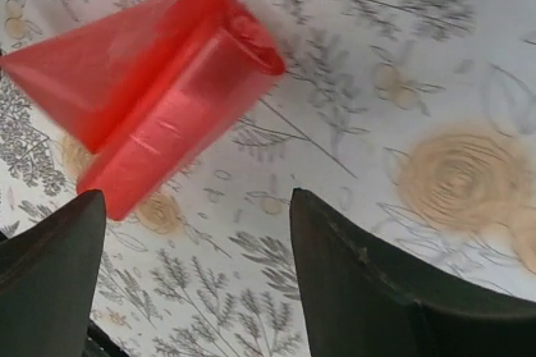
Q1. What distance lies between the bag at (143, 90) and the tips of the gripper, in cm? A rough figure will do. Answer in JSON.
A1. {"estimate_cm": 6}

